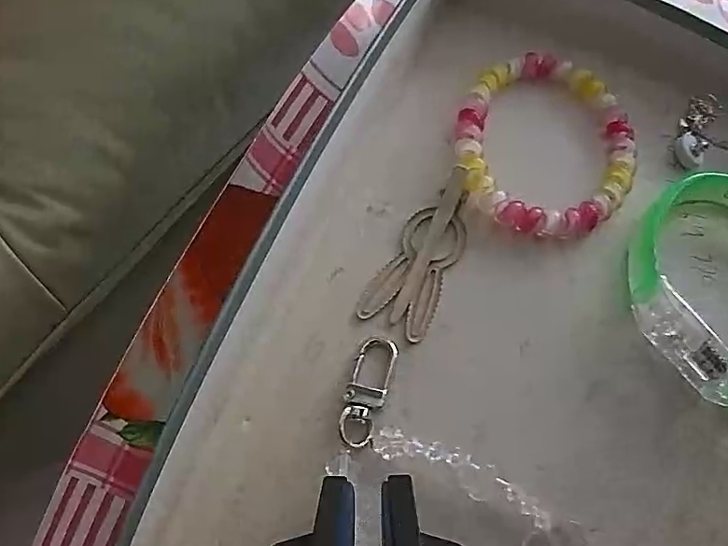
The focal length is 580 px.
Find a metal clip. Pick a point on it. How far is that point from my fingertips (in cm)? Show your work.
Where the fingertips would meet: pixel (366, 493), depth ≈ 13.1 cm
Metal clip: pixel (361, 400), depth ≈ 16.1 cm
Forward = object depth - fingertip depth = 16.1 - 13.1 = 3.0 cm
Right of the fingertips ≈ -0.2 cm
Down from the fingertips ≈ -1.9 cm
Straight-line distance = √(forward² + right² + down²) = √(3.0² + (-0.2)² + (-1.9)²) = 3.6 cm
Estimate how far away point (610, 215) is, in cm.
17.1
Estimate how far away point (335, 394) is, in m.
0.163
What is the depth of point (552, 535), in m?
0.151
